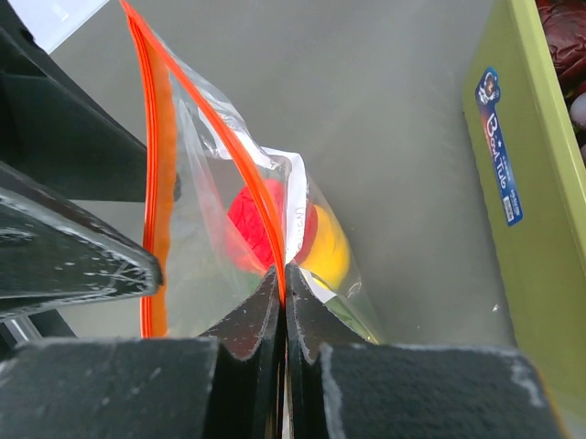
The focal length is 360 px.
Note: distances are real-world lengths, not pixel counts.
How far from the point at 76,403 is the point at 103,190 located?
0.499ft

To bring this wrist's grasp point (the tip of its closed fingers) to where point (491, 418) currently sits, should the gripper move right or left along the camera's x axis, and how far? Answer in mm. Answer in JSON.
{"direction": "right", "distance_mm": 21}

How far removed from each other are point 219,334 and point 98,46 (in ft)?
1.665

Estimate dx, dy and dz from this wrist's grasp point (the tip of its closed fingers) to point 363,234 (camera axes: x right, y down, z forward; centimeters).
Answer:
(7.3, -0.8, 19.9)

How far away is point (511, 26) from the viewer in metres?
0.223

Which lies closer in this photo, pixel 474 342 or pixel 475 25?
pixel 474 342

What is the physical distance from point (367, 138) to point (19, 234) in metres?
0.329

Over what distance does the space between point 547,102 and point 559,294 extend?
0.110 metres

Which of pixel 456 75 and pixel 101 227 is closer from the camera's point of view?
pixel 101 227

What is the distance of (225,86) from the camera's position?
16.22 inches

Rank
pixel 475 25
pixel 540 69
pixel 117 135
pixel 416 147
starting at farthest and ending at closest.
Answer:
pixel 475 25 > pixel 416 147 > pixel 540 69 > pixel 117 135

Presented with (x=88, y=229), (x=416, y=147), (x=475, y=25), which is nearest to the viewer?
(x=88, y=229)

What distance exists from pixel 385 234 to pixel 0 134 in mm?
293

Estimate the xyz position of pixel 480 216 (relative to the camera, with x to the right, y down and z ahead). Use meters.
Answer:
(0.177, -0.006, 0.337)

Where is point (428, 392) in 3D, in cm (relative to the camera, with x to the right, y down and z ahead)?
(1.2, 1.5, 3.1)

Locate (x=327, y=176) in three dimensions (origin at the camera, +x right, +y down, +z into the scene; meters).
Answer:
(0.035, -0.048, 0.368)

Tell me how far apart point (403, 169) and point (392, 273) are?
0.345ft

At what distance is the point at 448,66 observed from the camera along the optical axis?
1.247 feet

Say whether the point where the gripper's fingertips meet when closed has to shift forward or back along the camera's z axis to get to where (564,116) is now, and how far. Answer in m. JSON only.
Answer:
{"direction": "forward", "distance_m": 0.033}

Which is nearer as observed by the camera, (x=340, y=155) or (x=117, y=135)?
(x=117, y=135)

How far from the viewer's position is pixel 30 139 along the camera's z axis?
0.479 ft

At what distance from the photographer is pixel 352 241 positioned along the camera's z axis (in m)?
0.348

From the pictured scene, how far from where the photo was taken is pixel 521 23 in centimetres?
20.3

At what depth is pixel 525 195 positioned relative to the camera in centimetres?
23.7

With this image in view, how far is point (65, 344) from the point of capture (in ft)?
0.111

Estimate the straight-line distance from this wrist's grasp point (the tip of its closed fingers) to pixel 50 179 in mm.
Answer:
111

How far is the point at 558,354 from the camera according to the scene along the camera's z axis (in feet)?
0.737
